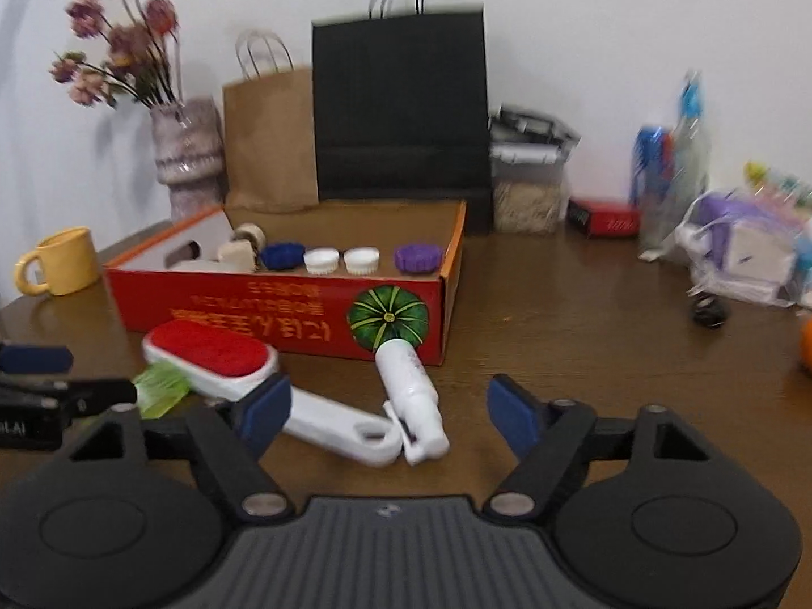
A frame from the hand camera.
For a person facing the camera, which one is on their right, the yellow mug or the white bottle near column 410, row 390?
the yellow mug
The yellow mug is not as close as the white bottle near column 410, row 390 to which side edge of the photo, left or right?
right
Scanning this photo from top to bottom, which of the yellow mug or the white bottle near column 410, row 390 do you reach last?
the white bottle
